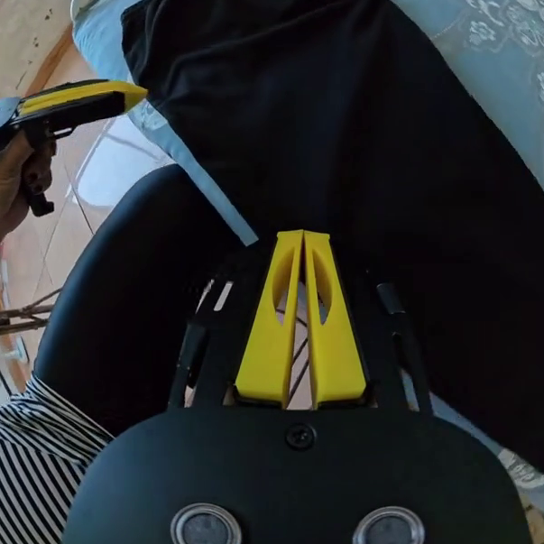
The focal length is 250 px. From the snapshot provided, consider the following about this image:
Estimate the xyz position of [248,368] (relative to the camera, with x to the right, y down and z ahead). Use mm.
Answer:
(-7, 27, 69)

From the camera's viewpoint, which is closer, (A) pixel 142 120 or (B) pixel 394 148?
(B) pixel 394 148

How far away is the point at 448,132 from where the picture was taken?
0.595ft

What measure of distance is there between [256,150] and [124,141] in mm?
1309

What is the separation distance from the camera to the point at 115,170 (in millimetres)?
1162

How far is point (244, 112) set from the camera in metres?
0.255

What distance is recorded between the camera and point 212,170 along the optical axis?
0.265 m

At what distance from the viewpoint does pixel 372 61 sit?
0.197 metres

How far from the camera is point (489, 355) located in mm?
193

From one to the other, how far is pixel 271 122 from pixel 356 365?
261 mm

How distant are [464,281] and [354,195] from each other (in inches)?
5.29

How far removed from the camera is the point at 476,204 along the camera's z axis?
0.598 feet

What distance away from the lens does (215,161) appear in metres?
0.264

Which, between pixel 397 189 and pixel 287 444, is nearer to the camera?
pixel 287 444

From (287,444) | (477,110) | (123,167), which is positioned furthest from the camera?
(123,167)

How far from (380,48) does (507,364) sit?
14.69 inches

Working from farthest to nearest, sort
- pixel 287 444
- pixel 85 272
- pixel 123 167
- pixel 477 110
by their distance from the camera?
pixel 123 167
pixel 85 272
pixel 477 110
pixel 287 444

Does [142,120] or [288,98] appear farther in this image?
[142,120]

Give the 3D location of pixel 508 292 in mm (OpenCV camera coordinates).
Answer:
(228, 28, 181)

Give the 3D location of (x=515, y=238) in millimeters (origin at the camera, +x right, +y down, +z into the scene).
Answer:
(233, -25, 172)

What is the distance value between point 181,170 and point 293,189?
163 mm

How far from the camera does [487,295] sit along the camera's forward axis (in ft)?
0.620

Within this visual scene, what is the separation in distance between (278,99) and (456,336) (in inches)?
12.28
